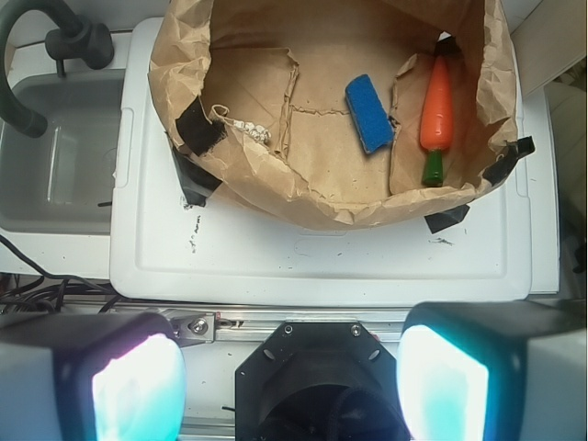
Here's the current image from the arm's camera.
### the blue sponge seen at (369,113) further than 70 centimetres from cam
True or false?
False

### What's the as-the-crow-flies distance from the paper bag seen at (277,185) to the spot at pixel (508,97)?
About 16.5 centimetres

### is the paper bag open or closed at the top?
It's open, so you can see inside it.

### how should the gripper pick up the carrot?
Grip across its narrow width, gently

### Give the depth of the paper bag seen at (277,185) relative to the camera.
About 17.3 centimetres

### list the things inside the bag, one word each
carrot, sponge, string

